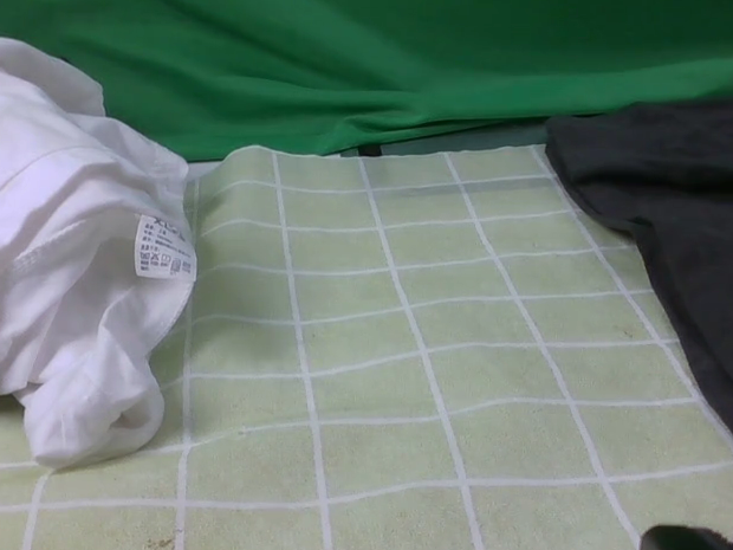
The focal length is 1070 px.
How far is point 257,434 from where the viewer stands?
391 mm

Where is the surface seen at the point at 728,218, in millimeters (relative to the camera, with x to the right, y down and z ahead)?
(171, -26, 519)

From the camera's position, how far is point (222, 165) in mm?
599

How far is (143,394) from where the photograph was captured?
374mm

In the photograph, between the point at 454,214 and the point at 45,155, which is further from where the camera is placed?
the point at 454,214

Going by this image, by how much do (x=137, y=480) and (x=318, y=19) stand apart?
0.33 m

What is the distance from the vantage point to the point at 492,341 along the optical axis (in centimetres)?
44.2

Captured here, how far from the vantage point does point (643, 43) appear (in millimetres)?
640

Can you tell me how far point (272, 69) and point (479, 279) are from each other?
213 mm

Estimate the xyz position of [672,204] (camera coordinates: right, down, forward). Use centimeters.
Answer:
(14.8, -3.4, 53.0)

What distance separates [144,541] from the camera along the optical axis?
344 mm

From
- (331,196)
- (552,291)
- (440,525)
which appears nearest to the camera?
(440,525)

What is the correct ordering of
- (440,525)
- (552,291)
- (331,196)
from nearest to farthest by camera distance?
(440,525)
(552,291)
(331,196)

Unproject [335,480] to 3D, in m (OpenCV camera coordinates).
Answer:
(-0.011, 0.072, 0.368)

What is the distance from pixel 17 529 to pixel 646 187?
0.35 m

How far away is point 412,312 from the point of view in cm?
46.1

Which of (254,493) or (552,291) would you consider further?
(552,291)

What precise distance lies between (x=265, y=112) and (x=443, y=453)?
0.993 ft

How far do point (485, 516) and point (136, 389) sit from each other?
0.13m

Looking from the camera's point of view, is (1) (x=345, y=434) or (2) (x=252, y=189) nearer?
(1) (x=345, y=434)

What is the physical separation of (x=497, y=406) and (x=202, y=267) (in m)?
0.17

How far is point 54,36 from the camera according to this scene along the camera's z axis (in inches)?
23.97

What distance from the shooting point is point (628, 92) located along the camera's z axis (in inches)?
25.09
